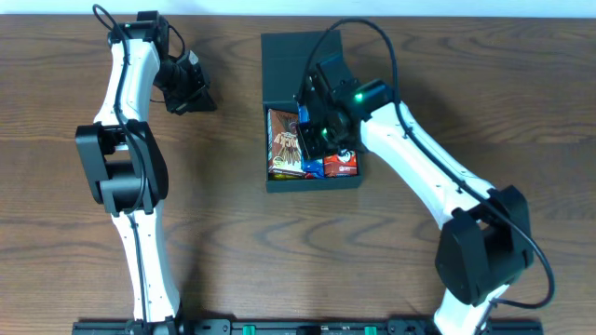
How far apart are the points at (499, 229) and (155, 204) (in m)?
0.457
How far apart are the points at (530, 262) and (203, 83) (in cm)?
62.4
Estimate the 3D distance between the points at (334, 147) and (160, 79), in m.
0.342
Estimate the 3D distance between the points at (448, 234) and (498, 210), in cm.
8.6
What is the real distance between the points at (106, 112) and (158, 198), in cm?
13.8
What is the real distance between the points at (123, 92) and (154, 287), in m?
0.294
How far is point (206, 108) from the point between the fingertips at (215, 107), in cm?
3.7
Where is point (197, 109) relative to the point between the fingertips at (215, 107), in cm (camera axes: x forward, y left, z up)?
-5.7, 2.5, -1.2
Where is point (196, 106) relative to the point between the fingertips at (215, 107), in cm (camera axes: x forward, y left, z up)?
-6.1, 2.6, -0.7
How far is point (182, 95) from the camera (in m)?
0.825
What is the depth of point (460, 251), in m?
0.439
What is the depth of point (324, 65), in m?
0.632
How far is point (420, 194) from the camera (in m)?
0.519
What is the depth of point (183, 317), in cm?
70.5
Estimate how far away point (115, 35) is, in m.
0.676
